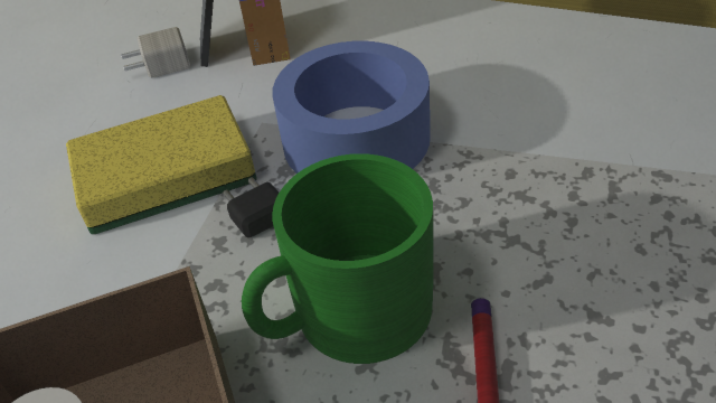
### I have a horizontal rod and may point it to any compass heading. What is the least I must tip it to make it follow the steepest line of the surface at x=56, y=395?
about 0 degrees

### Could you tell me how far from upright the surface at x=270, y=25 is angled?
about 0 degrees

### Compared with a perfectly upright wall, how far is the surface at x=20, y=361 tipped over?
about 0 degrees

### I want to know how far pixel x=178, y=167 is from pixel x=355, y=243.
about 0.13 metres

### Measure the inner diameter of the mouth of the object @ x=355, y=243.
about 0.07 metres

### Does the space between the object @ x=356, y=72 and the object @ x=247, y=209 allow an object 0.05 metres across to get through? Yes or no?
no

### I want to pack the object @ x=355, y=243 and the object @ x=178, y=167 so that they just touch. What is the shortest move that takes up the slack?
about 0.09 metres

